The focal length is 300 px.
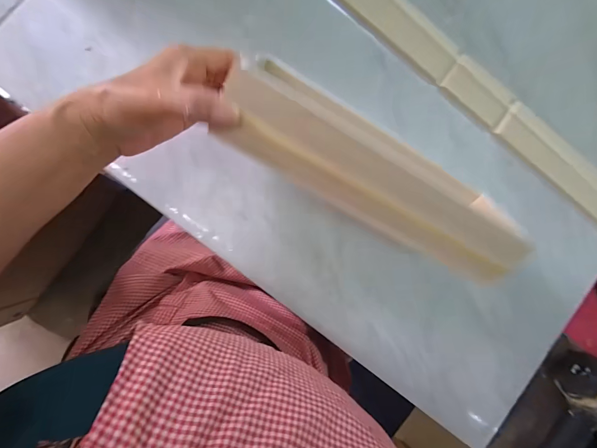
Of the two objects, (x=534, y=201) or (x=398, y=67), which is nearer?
(x=398, y=67)

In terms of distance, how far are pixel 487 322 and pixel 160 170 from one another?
0.476 metres

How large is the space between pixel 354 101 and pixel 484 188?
0.228 m

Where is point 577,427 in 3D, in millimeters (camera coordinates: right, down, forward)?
(370, 270, 391)

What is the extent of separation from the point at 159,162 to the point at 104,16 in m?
0.184

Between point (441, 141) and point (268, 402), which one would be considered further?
point (441, 141)

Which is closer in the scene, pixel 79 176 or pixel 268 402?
pixel 268 402

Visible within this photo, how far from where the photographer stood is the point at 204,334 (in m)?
0.210

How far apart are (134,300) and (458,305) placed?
42.7cm

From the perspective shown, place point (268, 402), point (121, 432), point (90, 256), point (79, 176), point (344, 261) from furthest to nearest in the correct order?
point (90, 256), point (344, 261), point (79, 176), point (268, 402), point (121, 432)

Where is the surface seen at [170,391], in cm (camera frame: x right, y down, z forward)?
(-7.0, 9.2, 16.3)

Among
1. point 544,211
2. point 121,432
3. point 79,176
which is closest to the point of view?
point 121,432

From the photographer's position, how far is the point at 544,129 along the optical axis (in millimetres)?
411

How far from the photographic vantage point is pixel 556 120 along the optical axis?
49.6 centimetres

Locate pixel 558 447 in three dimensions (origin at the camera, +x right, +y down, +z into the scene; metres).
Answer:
(0.353, 0.303, 0.400)

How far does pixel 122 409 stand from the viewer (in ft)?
0.473

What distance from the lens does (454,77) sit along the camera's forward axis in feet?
1.293

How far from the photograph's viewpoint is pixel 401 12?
0.387 m

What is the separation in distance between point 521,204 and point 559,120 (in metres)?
0.192

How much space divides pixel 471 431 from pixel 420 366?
0.372 ft

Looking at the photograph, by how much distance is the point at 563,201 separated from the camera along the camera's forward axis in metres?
0.417

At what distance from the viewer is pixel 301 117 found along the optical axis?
0.215 meters

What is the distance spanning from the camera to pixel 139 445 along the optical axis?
0.136 meters
